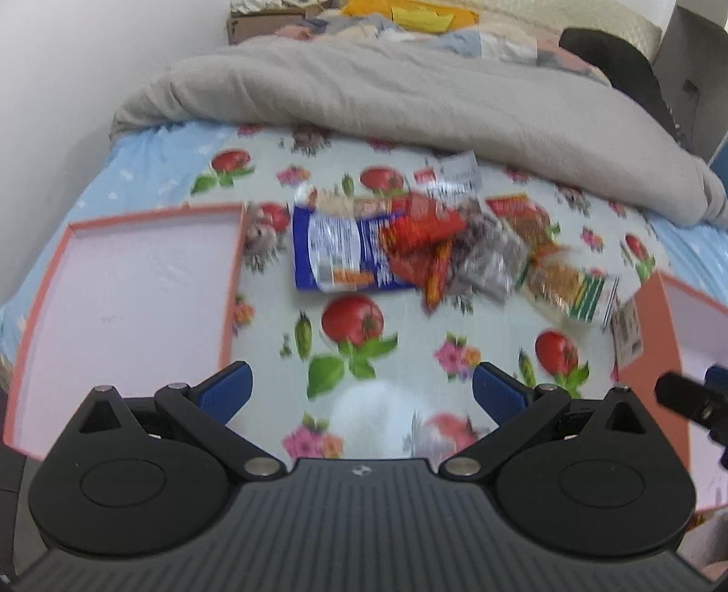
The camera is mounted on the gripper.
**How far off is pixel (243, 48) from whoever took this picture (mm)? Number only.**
573

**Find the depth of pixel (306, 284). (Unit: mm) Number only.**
360

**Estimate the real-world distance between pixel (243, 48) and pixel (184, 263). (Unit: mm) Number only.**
520

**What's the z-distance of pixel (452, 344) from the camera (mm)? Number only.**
370

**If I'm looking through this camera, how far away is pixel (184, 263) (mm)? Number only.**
389

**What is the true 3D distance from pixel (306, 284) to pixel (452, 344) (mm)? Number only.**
174

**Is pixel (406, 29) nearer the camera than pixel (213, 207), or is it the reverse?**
pixel (213, 207)

